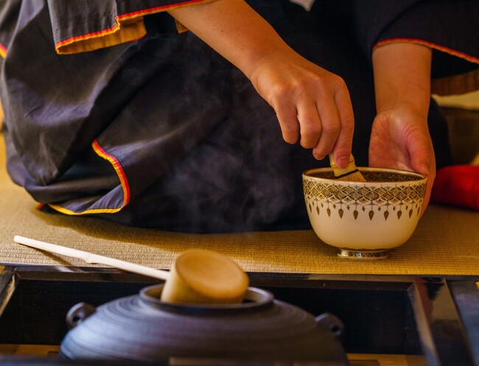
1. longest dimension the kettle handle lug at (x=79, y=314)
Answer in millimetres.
~25 mm
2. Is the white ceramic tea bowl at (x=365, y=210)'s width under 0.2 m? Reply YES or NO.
YES
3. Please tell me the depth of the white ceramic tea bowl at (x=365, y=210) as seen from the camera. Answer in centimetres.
~93.2 cm
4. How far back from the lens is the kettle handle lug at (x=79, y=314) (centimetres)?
~77.4 cm
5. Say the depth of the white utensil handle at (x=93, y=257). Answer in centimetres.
~91.1 cm
